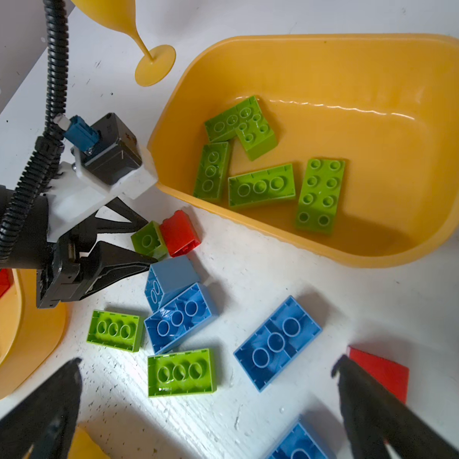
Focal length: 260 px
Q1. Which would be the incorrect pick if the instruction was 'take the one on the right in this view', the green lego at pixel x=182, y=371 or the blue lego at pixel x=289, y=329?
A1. The green lego

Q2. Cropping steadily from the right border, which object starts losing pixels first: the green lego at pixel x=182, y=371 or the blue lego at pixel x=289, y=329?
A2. The blue lego

